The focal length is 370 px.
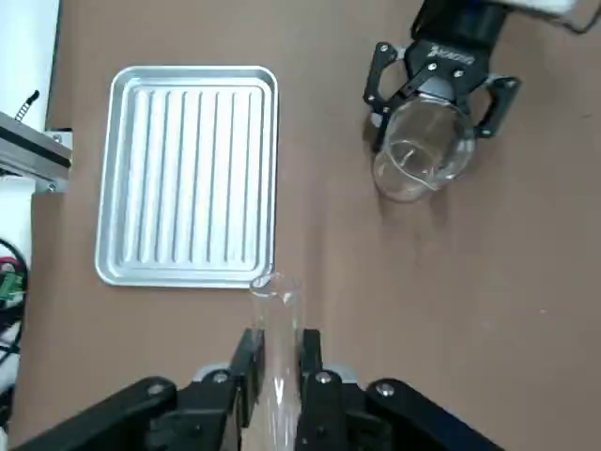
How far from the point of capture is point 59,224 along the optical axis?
1.389 ft

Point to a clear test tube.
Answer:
(274, 324)

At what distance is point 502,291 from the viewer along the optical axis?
399mm

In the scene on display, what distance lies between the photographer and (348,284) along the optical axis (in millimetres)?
406

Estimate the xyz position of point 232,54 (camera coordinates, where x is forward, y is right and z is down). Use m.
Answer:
(0.443, -0.085, -0.216)

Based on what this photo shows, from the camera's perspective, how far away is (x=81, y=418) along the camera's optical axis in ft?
0.299

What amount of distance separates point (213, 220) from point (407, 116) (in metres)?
0.237

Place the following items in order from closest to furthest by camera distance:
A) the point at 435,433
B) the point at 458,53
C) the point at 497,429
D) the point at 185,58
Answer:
the point at 435,433, the point at 458,53, the point at 497,429, the point at 185,58

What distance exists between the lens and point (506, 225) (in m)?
0.408

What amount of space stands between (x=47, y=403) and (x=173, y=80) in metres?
0.396

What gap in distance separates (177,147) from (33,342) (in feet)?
0.905

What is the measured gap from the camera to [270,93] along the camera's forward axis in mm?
431

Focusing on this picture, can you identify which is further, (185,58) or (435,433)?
(185,58)

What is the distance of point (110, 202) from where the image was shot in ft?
1.380

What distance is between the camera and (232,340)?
40.2cm

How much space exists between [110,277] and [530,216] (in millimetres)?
475

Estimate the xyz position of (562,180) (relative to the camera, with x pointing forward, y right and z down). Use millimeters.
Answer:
(411, 297, -57)
